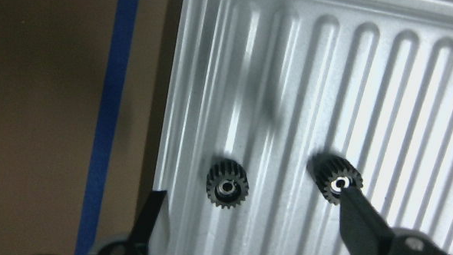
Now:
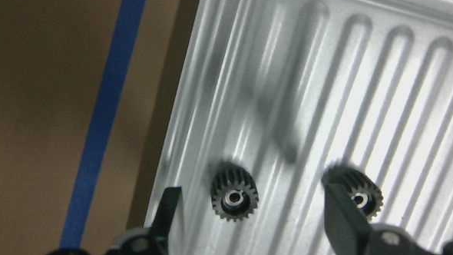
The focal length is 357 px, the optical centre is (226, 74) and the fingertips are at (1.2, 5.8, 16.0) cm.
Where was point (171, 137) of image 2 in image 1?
[166, 136]
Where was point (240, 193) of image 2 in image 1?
[232, 183]
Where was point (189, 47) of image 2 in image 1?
[175, 54]
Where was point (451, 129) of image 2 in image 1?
[423, 114]
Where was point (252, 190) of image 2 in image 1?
[241, 179]
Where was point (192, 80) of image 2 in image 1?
[181, 84]
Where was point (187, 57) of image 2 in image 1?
[174, 63]
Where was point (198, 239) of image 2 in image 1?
[199, 226]
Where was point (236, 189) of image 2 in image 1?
[227, 179]
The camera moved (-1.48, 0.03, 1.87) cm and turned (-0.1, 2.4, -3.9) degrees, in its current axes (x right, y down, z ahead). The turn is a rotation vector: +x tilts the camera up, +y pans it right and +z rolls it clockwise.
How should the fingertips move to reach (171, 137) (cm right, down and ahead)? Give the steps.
Match in image 1: (166, 136)
Lens distortion: small
Corrected for the turn = (166, 136) rotated by (0.1, -2.4, 3.9) degrees = (146, 131)
Shift in x = 146 - 171 = -25 px
Pixels from centre = 146 - 226 = -80 px
Depth = (focal length · move right - pixels from centre · move ahead) / shift = (357 · (-1.48) - (-80) · 1.87) / (-25) = (-528.36 - (-149.6)) / (-25) = -378.76 / (-25) = 15.2 cm
Right of the camera = (x - centre x) · depth / focal length = (171 - 226) · 15.2 / 357 = -2.3 cm
Down from the camera = (y - centre y) · depth / focal length = (137 - 74) · 15.2 / 357 = 2.7 cm
Offset = (right, down, depth) - fingertips = (-2.3, 2.7, 15.2) - (1.2, 5.8, 16.0) = (-3.5, -3.1, -0.8) cm
Between the fingers? no
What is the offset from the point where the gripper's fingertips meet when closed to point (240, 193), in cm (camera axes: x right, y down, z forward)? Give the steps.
Match in image 1: (232, 183)
Lens distortion: small
Corrected for the turn = (232, 183) rotated by (0.1, -2.4, 3.9) degrees = (210, 182)
Shift in x = 210 - 240 = -30 px
Pixels from centre = 210 - 226 = -16 px
Depth = (focal length · move right - pixels from centre · move ahead) / shift = (357 · (-1.48) - (-16) · 1.87) / (-30) = (-528.36 - (-29.92)) / (-30) = -498.44 / (-30) = 16.6 cm
Right of the camera = (x - centre x) · depth / focal length = (240 - 226) · 16.6 / 357 = 0.7 cm
Down from the camera = (y - centre y) · depth / focal length = (193 - 74) · 16.6 / 357 = 5.5 cm
Offset = (right, down, depth) - fingertips = (0.7, 5.5, 16.6) - (1.2, 5.8, 16.0) = (-0.5, -0.3, 0.6) cm
Between the fingers? maybe
